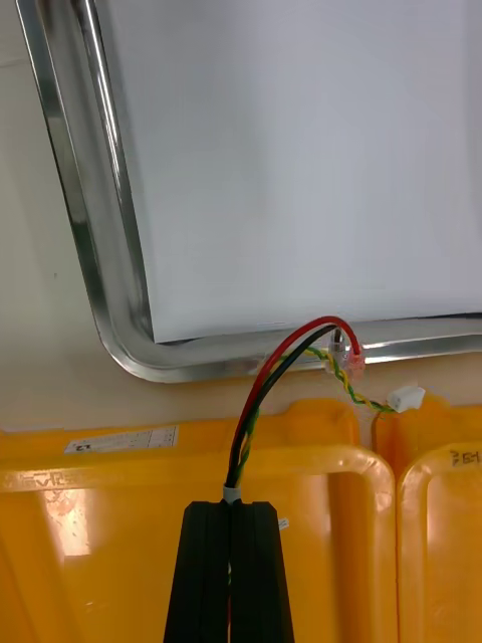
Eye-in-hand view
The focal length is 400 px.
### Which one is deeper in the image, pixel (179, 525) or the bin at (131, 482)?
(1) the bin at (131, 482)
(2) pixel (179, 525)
2

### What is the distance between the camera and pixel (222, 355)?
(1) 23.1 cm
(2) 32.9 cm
1

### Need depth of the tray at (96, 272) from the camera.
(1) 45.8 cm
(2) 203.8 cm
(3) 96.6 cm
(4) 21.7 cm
4

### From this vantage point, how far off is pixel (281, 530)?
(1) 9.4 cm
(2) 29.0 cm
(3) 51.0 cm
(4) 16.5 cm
2

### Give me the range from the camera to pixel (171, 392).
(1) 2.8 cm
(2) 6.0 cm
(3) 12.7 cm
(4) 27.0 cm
4

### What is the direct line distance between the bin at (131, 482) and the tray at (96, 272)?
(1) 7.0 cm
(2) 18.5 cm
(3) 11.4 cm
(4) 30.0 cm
3

